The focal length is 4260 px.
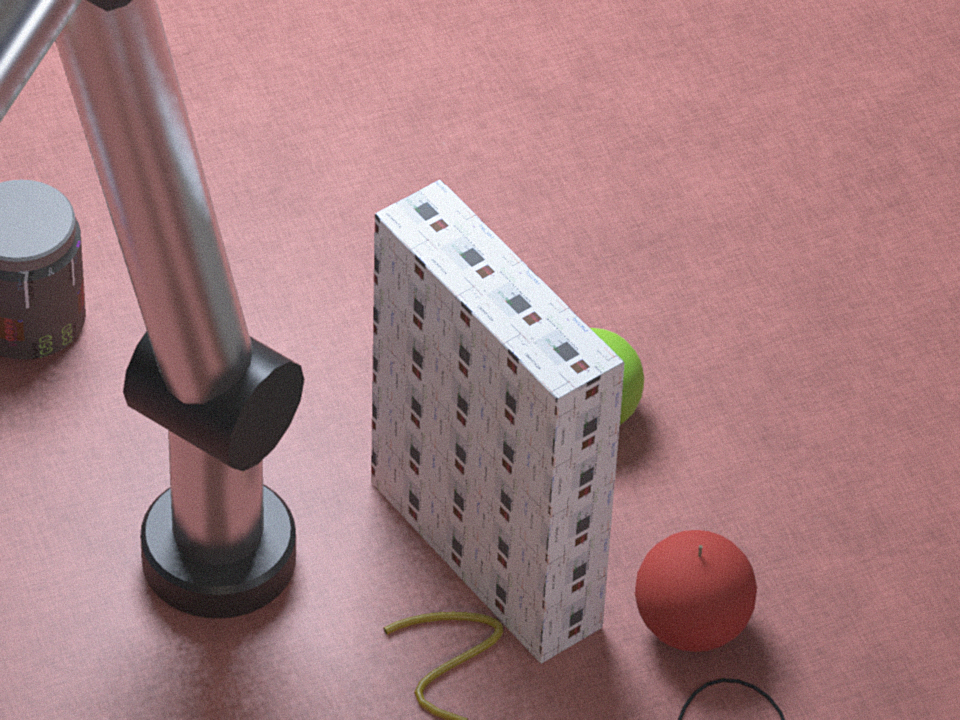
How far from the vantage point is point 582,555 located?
9.461 feet

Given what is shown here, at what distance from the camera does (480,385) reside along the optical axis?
2820mm

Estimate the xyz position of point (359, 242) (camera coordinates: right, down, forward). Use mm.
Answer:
(-90, -88, 3200)

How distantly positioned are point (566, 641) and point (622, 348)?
23.2cm

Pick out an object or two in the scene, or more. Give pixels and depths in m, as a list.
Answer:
- box (493, 419): 2.827 m

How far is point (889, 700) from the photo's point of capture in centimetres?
293.3

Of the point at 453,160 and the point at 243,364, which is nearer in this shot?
the point at 243,364

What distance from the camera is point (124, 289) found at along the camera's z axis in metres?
3.163

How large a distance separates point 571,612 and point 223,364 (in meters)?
0.320

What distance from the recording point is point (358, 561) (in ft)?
9.843

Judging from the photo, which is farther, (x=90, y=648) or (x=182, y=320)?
(x=90, y=648)

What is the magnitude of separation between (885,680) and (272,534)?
0.437m

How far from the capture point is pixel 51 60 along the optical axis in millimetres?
3318

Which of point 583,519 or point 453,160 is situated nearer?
point 583,519

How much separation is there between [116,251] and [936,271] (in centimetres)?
61.4

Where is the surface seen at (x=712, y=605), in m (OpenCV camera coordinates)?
(0.158, 0.167, 2.902)

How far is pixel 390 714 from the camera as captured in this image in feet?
9.559

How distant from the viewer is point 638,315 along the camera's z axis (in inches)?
124.41
